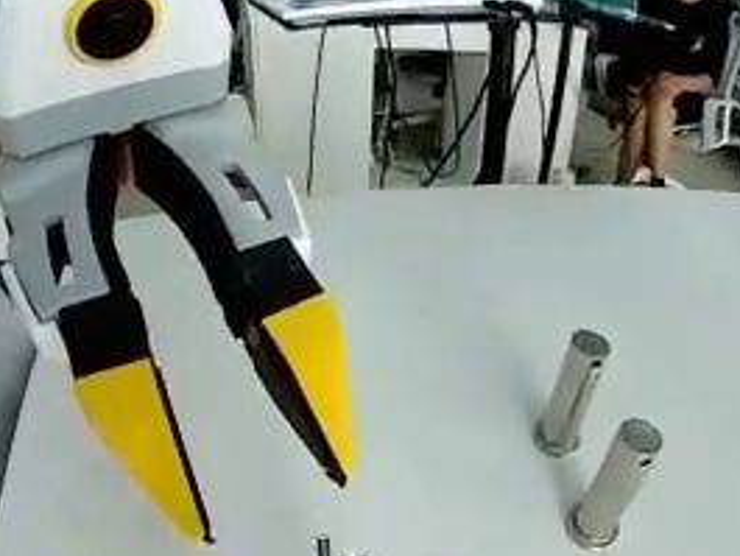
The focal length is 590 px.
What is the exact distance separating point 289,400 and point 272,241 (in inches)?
1.85

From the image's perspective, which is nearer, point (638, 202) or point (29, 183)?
point (29, 183)

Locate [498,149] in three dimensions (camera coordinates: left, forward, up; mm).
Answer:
(-183, 819, 185)

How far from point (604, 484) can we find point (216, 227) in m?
0.179

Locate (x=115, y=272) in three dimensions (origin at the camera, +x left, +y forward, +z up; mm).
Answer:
(70, 155, 3)

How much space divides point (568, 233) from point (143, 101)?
39.7 cm

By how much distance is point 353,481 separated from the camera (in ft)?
0.853

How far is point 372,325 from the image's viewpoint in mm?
363

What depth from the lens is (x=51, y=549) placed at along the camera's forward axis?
0.702 feet

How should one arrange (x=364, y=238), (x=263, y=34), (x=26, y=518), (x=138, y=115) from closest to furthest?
(x=138, y=115), (x=26, y=518), (x=364, y=238), (x=263, y=34)

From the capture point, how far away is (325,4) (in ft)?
1.666

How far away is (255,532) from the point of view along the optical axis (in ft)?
0.766

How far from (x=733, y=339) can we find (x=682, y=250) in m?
0.130

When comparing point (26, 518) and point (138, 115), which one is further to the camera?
point (26, 518)

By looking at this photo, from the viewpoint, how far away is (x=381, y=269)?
0.420m

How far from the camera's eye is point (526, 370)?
33.4 cm

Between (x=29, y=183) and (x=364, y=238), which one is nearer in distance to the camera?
(x=29, y=183)

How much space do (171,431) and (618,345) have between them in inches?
12.27

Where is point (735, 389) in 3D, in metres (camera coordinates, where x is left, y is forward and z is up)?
(-0.242, 0.331, -0.061)

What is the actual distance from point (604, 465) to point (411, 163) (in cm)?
244.6

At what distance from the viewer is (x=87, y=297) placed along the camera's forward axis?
0.470 feet

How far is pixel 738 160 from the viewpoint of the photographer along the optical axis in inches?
123.15

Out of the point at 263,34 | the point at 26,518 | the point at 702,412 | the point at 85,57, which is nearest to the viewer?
the point at 85,57
